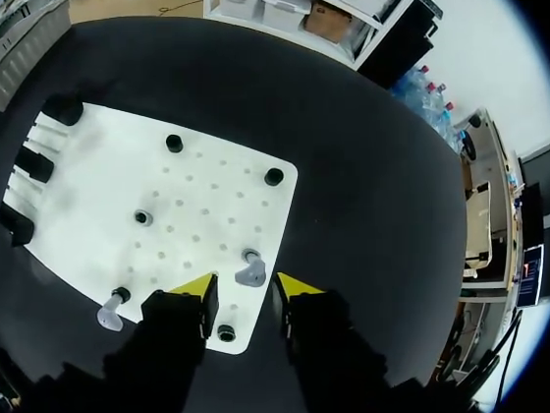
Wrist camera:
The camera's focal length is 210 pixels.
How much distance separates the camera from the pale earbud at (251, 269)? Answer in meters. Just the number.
0.112

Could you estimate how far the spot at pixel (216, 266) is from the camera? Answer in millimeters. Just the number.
137

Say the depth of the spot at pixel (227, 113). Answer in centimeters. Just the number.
16.6

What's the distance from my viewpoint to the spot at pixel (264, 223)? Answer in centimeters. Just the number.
15.3

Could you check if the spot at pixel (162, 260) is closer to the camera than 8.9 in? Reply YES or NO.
YES.

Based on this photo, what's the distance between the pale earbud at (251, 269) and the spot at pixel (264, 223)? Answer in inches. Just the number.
1.9

